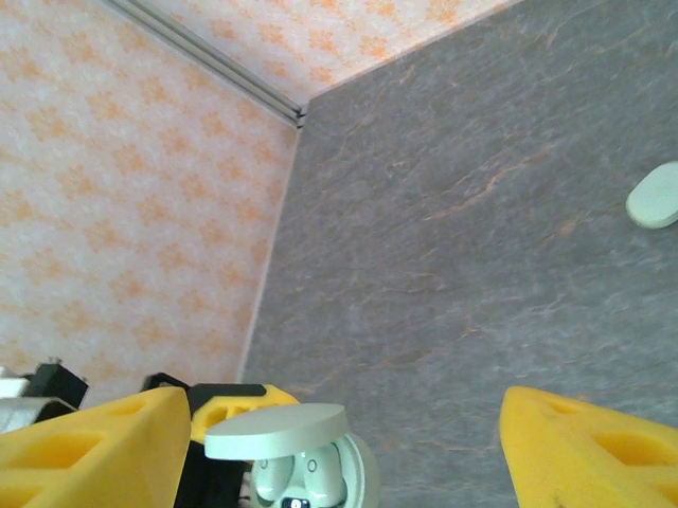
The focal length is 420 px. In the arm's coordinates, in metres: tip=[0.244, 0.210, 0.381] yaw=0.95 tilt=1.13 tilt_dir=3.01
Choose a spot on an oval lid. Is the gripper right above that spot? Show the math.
Oval lid: at (279, 431)
Where the gripper would land: (673, 445)
Error right in the image ≈ -0.050 m
Error up in the image ≈ -0.002 m
Image right, in the arm's axes = (cos(yaw), sin(yaw)) = (cos(0.95), sin(0.95)) = (0.582, 0.813)
Image up, in the arm's axes = (-sin(yaw), cos(yaw)) = (-0.813, 0.582)
Move = error right · image right + error up · image up = -0.050 · (0.582, 0.813) + (-0.002) · (-0.813, 0.582) = (-0.027, -0.042) m
New position = tip + move = (0.244, 0.210) + (-0.027, -0.042) = (0.217, 0.168) m
Length of the move = √((-0.027)² + (-0.042)²) = 0.050 m
Lined up (within 0.02 m)? 0.050 ≥ 0.02, so no
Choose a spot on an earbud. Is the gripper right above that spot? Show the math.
Earbud: at (323, 478)
Where the gripper would land: (673, 445)
Error right in the image ≈ -0.054 m
Error up in the image ≈ -0.016 m
Image right, in the arm's axes = (cos(yaw), sin(yaw)) = (cos(0.95), sin(0.95)) = (0.582, 0.813)
Image up, in the arm's axes = (-sin(yaw), cos(yaw)) = (-0.813, 0.582)
Move = error right · image right + error up · image up = -0.054 · (0.582, 0.813) + (-0.016) · (-0.813, 0.582) = (-0.018, -0.053) m
New position = tip + move = (0.244, 0.210) + (-0.018, -0.053) = (0.226, 0.157) m
Length of the move = √((-0.018)² + (-0.053)²) = 0.056 m
Lined up (within 0.02 m)? 0.056 ≥ 0.02, so no
